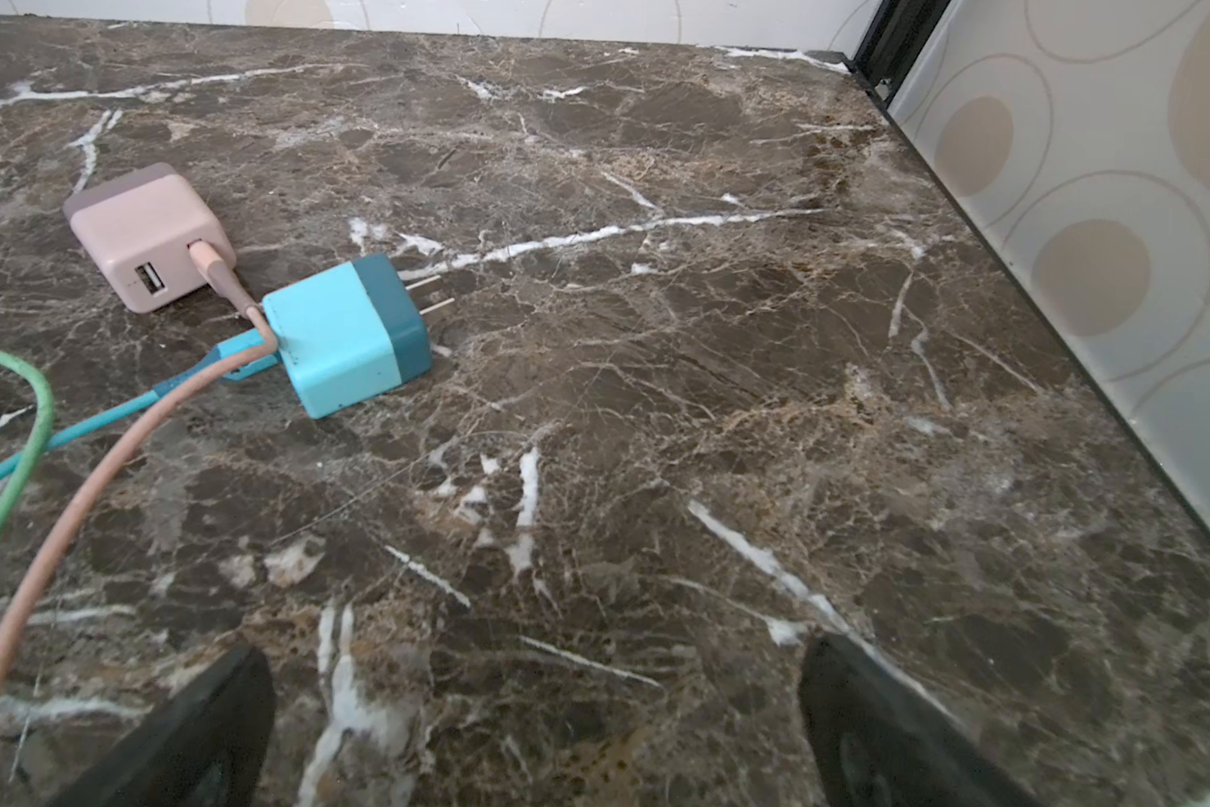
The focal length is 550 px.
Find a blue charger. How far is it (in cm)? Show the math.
Location: (346, 320)
Edges: (296, 282), (347, 405)
Span in pixels = √((347 - 296)² + (405 - 282)²) = 133 px
Actual span ≈ 4.3 cm
Distance from the camera = focal length × actual span / span in pixels = 550 × 4.3 / 133 = 17.8 cm
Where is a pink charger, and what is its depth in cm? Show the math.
Location: (139, 221)
Edges: (113, 179), (190, 291)
Span in pixels = √((190 - 113)² + (291 - 179)²) = 136 px
Actual span ≈ 5.0 cm
Distance from the camera = focal length × actual span / span in pixels = 550 × 5.0 / 136 = 20.2 cm
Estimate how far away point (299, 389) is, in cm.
17.3
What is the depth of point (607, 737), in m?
0.14
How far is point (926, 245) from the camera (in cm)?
26.6
